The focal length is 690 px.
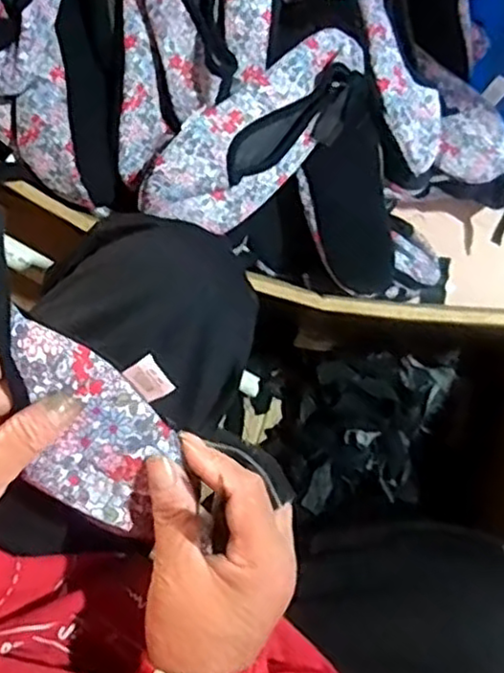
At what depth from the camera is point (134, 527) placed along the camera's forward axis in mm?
362

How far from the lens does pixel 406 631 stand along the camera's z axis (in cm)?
50.5

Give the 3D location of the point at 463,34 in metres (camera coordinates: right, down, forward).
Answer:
(0.237, -0.342, 0.804)

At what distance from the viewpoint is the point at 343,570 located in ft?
1.736

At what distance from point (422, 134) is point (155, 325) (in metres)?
0.407

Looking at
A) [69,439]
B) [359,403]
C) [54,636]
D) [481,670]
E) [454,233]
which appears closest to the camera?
[69,439]

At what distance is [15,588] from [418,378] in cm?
51.1

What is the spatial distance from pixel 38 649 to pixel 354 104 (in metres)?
0.509

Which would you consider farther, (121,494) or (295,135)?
(295,135)

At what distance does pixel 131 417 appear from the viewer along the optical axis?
1.109 feet

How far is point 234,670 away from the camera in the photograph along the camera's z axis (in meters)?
0.333

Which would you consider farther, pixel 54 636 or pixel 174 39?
pixel 174 39

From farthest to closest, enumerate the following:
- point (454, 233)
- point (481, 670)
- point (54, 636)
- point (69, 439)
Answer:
point (454, 233)
point (481, 670)
point (54, 636)
point (69, 439)

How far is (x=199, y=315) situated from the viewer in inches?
16.94

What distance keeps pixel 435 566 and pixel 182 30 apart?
1.570ft

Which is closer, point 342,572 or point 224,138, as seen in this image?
point 342,572

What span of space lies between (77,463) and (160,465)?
0.139ft

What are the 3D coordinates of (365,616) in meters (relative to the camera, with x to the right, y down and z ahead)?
(0.079, 0.198, 0.510)

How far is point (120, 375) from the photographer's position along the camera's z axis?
340 millimetres

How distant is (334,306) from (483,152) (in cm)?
32.4

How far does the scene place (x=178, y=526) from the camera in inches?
13.15

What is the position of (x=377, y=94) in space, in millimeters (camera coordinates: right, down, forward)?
(118, -232, 672)

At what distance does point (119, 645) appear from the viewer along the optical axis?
15.85 inches
